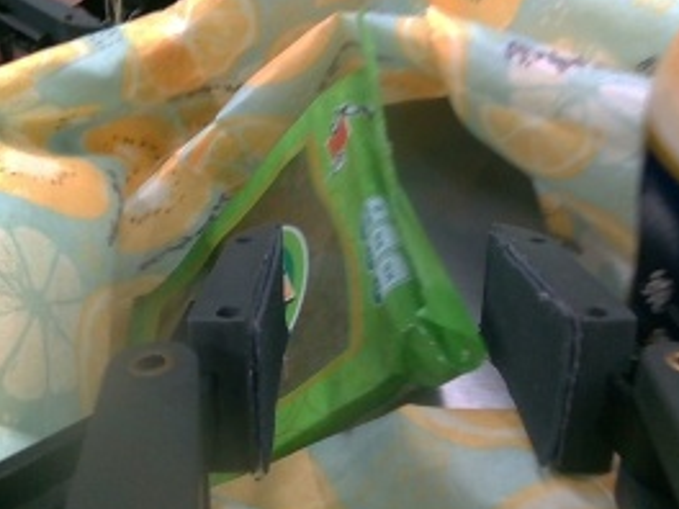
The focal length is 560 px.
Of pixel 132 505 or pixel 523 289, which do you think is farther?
pixel 523 289

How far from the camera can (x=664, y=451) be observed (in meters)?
0.062

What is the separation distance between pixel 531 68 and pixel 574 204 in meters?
0.039

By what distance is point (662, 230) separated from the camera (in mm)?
93

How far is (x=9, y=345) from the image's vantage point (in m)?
0.136

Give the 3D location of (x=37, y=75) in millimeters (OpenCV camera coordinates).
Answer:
(-93, -55, 169)

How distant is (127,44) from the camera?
175 mm

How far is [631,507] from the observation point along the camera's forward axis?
2.72 inches

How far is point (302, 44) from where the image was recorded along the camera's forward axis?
0.586 ft

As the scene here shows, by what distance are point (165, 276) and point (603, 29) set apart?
0.159 metres

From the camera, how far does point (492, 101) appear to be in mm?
158

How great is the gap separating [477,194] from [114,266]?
0.117 metres

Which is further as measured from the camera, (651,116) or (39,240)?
(39,240)

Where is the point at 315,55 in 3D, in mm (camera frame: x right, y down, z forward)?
(-8, -65, 179)

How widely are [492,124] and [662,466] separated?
115mm

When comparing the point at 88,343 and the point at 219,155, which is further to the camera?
the point at 219,155

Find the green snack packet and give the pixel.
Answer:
[358,263]

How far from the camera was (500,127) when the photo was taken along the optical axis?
16.1 centimetres
